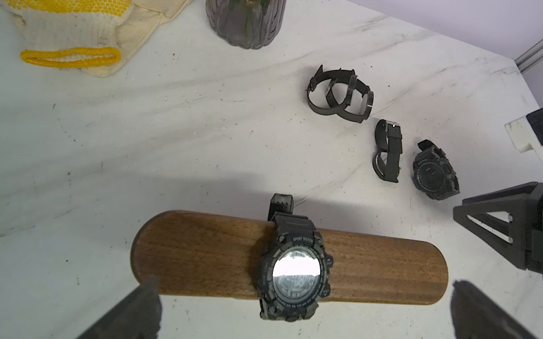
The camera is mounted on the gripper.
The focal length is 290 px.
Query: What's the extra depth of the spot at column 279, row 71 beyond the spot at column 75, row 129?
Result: I'd say 104 millimeters.
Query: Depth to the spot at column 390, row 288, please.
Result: It's 240 millimeters away.
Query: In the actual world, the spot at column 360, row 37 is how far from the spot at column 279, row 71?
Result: That's roughly 202 millimeters.
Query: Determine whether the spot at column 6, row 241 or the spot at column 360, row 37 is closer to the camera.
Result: The spot at column 6, row 241, it seems.
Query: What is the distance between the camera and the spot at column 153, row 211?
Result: About 291 millimeters.
